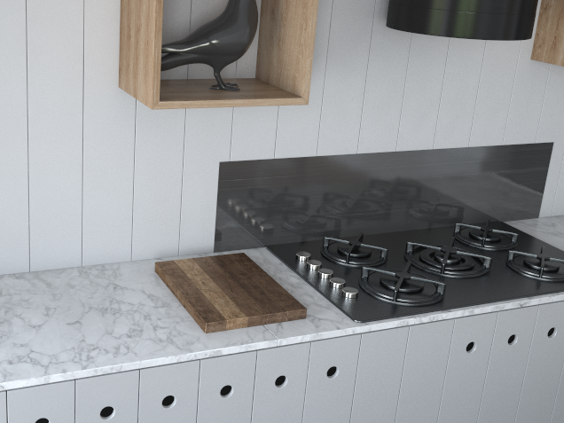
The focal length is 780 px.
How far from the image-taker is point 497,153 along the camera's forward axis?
2892mm

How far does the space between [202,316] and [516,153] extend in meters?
1.49

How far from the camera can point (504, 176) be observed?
294 centimetres

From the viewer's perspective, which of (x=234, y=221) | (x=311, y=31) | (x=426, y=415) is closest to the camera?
(x=311, y=31)

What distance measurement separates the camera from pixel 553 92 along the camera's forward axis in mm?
2920

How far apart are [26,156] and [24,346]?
0.55 meters

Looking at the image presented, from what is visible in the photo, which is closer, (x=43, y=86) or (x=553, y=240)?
(x=43, y=86)

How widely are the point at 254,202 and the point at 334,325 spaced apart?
1.84 ft

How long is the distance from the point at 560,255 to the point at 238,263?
1117 millimetres

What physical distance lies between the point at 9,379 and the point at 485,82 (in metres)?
1.87

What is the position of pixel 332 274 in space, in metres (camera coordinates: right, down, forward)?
(0.15, 0.19, 2.36)

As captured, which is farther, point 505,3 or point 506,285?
point 506,285

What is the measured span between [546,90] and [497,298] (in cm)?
95

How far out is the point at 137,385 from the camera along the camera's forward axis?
183 centimetres

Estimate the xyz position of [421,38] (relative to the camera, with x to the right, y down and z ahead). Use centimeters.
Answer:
(45, -56, 258)

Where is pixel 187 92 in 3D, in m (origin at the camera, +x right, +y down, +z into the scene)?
(-0.25, -0.31, 2.05)

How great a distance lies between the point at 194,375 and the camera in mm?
1897

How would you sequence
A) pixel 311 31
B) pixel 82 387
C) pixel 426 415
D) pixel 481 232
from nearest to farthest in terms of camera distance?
pixel 82 387, pixel 311 31, pixel 426 415, pixel 481 232

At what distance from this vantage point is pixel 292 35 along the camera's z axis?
213 centimetres

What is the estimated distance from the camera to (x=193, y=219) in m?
2.41

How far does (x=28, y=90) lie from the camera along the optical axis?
204 cm

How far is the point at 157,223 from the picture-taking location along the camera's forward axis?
235 centimetres
